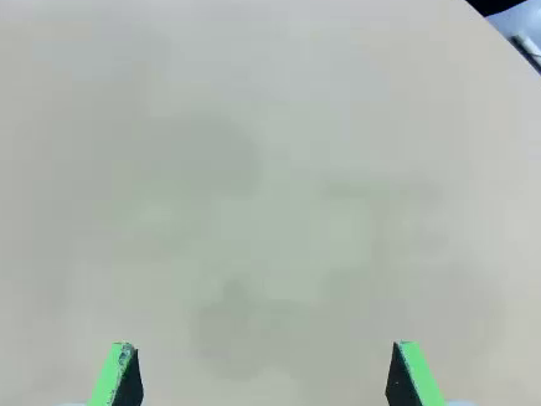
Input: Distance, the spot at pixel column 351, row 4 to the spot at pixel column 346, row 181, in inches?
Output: Looks like 5.4 in.
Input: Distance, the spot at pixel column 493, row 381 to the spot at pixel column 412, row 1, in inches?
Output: Looks like 11.6 in.
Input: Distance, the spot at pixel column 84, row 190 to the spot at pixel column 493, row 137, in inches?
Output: Looks like 11.4 in.
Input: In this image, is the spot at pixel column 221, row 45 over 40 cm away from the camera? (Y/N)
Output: N
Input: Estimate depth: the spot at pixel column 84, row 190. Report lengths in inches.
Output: Maybe 9.8 in.
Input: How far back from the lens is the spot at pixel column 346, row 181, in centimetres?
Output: Looks like 28.2 cm.
